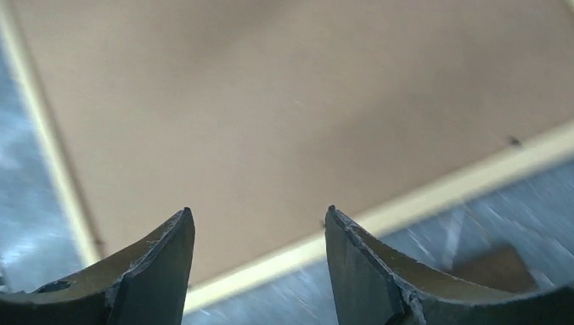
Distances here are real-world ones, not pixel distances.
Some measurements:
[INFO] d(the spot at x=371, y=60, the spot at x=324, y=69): 3.3 cm
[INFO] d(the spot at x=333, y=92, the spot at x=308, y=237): 10.9 cm
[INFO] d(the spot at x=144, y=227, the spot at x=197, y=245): 5.0 cm
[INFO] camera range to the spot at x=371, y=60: 26.9 cm
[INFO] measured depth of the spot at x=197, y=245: 29.3 cm
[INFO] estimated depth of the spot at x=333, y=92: 27.4 cm
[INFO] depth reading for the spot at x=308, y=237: 27.5 cm
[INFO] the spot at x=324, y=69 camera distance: 27.5 cm
